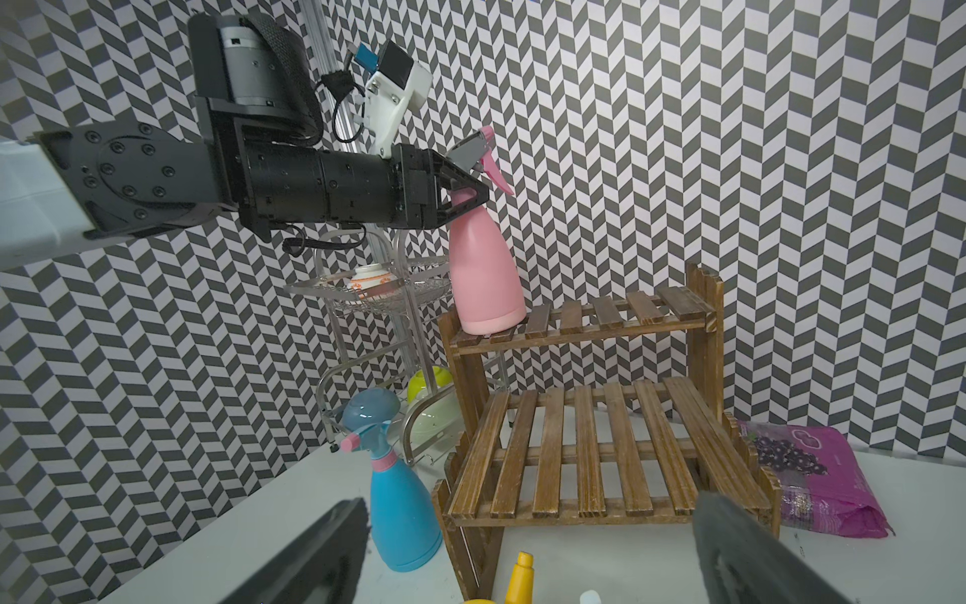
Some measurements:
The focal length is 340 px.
Q1. Are my fingertips within 0.2 meters of the pink spray bottle at pixel (483, 272)?
A1. No

Q2. In 3D, how far are the fingertips from the brown shelf rack at pixel (585, 454)?
A2. That's about 0.284 meters.

